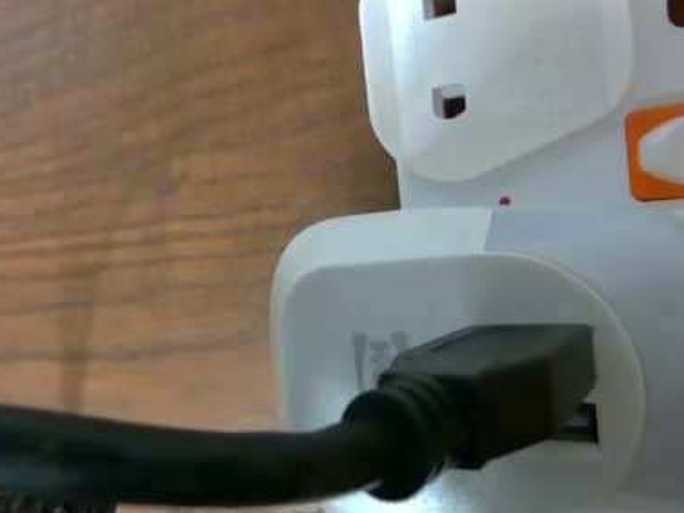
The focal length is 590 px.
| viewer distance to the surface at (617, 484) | 71 millimeters. |
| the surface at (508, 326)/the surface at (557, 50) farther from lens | The surface at (557, 50). |
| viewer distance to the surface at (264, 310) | 164 millimeters. |
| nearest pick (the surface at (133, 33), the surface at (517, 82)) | The surface at (517, 82). |
